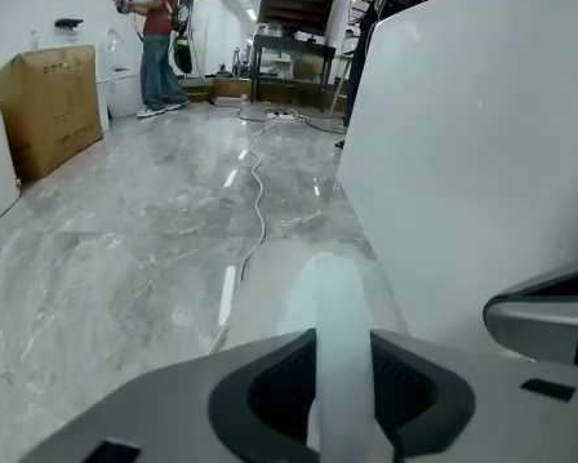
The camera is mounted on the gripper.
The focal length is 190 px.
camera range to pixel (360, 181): 521 mm
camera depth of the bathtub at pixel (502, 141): 126 mm
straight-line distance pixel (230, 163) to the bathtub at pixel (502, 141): 798 mm
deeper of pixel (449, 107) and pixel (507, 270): pixel (449, 107)
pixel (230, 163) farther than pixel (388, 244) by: 384 mm
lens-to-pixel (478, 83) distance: 142 mm
